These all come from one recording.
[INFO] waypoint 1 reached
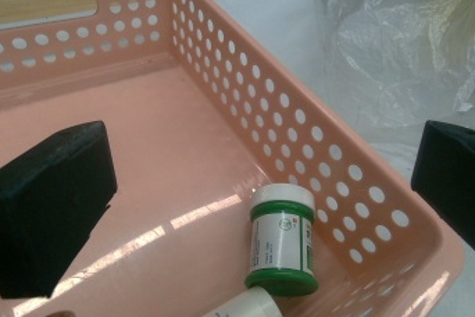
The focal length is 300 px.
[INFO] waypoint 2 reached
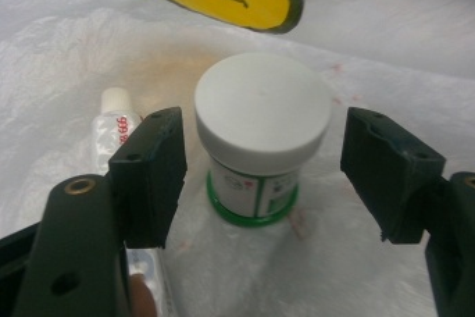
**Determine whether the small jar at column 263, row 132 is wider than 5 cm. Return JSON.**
{"estimate": false}

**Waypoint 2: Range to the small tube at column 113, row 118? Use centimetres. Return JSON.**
{"estimate_cm": 12.4}

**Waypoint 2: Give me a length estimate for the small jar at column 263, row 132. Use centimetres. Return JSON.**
{"estimate_cm": 6.3}

